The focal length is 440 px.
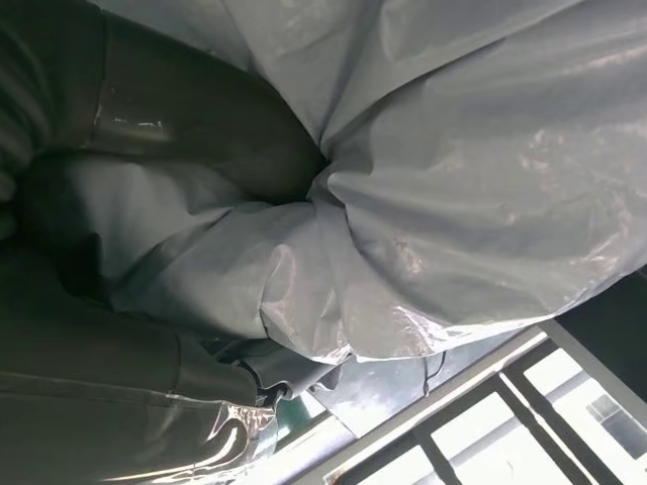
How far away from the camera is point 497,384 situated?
316.9 cm

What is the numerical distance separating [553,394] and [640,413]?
130.99 inches

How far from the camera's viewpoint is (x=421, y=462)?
114.67 inches

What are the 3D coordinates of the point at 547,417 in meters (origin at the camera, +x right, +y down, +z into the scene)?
(1.533, 1.202, 2.958)

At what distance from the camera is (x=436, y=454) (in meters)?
2.947

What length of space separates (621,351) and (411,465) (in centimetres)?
306.9

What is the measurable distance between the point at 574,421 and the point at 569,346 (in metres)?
3.258

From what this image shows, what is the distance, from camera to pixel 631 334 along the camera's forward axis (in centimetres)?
23.9

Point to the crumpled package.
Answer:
[520,171]

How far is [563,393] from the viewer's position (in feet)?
9.966

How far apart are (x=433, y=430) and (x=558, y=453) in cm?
79.4

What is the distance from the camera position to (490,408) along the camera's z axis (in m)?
3.086

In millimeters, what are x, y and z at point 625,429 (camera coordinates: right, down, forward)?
(1943, 1208, 2777)

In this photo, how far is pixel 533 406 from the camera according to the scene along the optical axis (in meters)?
3.026

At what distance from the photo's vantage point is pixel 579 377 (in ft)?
10.099
